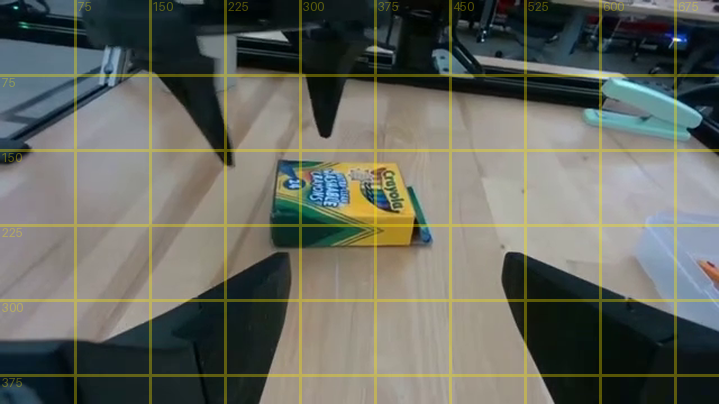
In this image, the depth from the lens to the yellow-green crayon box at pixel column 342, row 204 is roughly 0.249 m.
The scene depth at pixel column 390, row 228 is 0.251 m.
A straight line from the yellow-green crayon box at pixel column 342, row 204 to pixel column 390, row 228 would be 0.037 m long.
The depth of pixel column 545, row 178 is 0.350 m.
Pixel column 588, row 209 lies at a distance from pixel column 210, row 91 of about 0.314 m.
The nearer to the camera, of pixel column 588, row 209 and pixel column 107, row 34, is pixel column 107, row 34.
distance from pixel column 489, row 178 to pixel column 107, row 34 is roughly 0.300 m
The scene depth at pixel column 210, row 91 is 0.203 m.
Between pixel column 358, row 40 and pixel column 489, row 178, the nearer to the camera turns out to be pixel column 358, row 40.
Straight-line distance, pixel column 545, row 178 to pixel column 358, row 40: 0.226 m.
